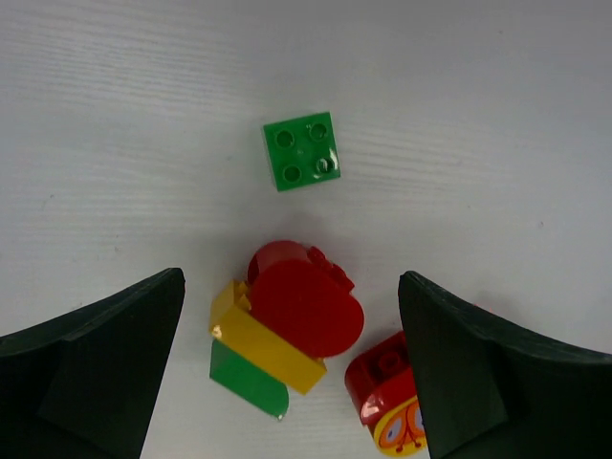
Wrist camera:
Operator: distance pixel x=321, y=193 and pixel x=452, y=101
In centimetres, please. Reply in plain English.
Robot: The Euclidean distance from pixel x=321, y=193 to pixel x=452, y=101 measures 8.4 cm.
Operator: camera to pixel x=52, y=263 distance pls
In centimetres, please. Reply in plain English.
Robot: The range from the camera to pixel x=52, y=263 is 18.2 cm.
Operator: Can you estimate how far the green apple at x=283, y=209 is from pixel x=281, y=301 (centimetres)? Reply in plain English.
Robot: I can't see the green apple here.
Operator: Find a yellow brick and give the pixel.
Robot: x=269, y=338
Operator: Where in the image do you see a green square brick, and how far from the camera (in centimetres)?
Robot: x=302, y=152, 16.8 cm
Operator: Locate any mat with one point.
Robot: I can't tell, because I don't see any mat.
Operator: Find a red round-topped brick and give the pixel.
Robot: x=306, y=308
